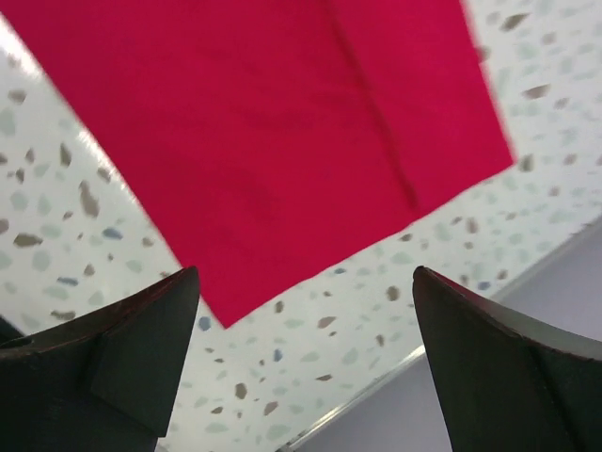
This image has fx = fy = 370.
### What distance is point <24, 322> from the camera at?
Roughly 32.3 cm from the viewpoint.

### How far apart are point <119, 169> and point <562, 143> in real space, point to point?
Straight line: 45.2 cm.

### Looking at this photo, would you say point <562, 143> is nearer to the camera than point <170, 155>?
nope

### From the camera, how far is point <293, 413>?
About 42.3 cm.

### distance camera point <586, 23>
It's roughly 36.9 cm from the lens.

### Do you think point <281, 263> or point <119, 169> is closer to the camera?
Point <119, 169> is nearer the lens.

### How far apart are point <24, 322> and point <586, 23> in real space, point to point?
About 60.7 cm apart.

